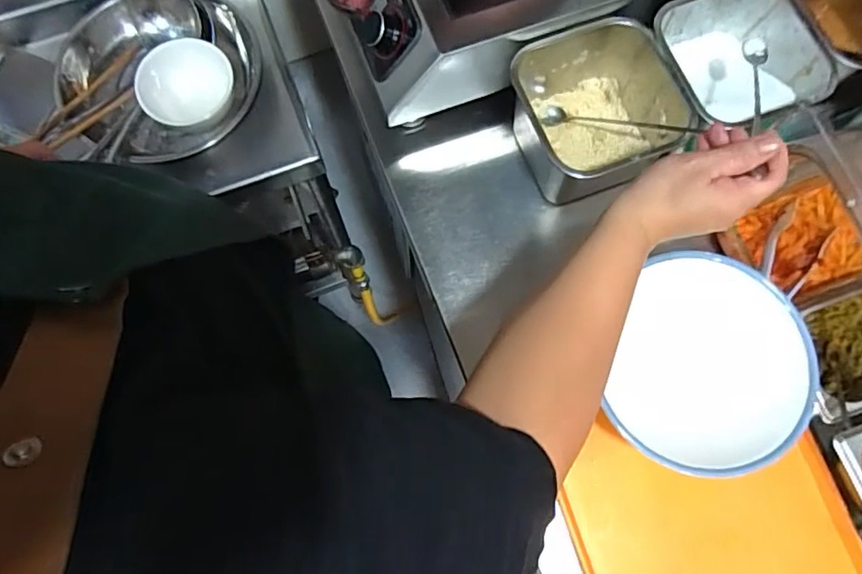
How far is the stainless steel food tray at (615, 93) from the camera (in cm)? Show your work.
Opposite edges: (517, 146), (671, 69)
Actual size ≈ 18.2 cm
Size in pixels = √((671 - 517)² + (146 - 69)²) = 172 px
Focal length ≈ 550 px
Depth = focal length · actual size / size in pixels = 550 · 18.2 / 172 = 58.2 cm
